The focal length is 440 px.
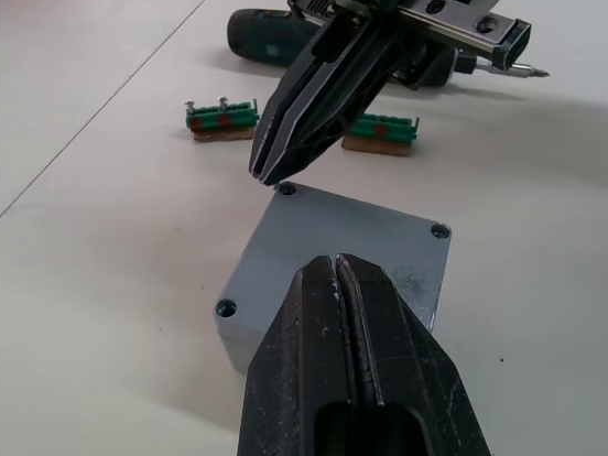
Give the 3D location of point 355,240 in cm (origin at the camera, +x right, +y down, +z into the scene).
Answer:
(2.0, 0.5, 16.7)

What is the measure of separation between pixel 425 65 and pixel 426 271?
85 millimetres

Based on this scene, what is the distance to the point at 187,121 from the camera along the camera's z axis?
292 mm

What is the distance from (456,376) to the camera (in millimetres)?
63

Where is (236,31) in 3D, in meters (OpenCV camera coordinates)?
(-0.051, -0.149, 0.329)

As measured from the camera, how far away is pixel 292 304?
7.4cm

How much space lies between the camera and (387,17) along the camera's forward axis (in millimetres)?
159

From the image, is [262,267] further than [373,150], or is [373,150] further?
[373,150]

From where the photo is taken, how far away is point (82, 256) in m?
0.243

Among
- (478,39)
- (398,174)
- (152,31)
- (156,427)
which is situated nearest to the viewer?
(478,39)

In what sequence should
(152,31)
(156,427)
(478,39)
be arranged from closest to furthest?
(478,39), (156,427), (152,31)

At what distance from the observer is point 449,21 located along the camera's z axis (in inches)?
5.83

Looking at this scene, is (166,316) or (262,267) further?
(166,316)

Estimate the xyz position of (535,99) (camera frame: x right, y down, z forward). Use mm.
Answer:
(175, -97, 332)

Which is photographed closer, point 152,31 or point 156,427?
point 156,427

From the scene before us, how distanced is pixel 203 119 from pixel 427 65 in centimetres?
15.6

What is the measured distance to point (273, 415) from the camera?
0.057m

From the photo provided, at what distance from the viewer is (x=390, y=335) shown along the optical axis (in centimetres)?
6.6

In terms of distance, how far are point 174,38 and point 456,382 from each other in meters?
0.403

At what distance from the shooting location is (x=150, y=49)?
370 mm

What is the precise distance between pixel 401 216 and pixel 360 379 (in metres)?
0.119

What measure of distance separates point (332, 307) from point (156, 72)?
34.2 centimetres
